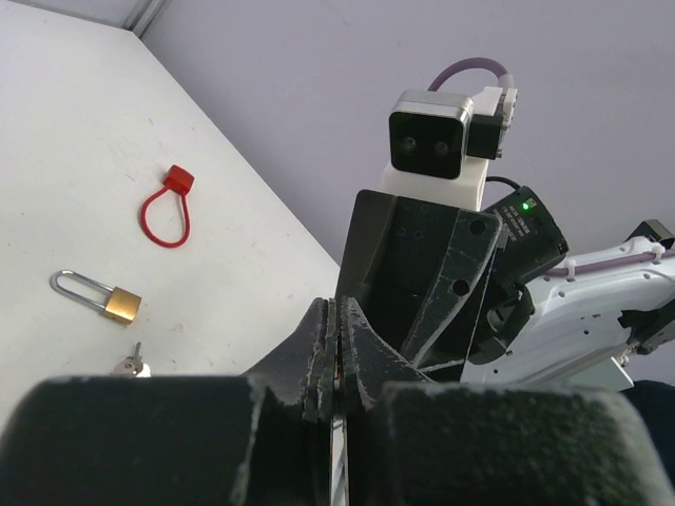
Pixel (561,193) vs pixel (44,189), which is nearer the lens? pixel (44,189)
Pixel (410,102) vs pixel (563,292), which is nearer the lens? pixel (410,102)
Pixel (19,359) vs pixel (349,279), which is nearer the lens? pixel (349,279)
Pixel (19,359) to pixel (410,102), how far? 32.0 centimeters
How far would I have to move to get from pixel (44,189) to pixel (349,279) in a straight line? 35.6 centimeters
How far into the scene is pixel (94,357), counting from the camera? 33.6 centimeters
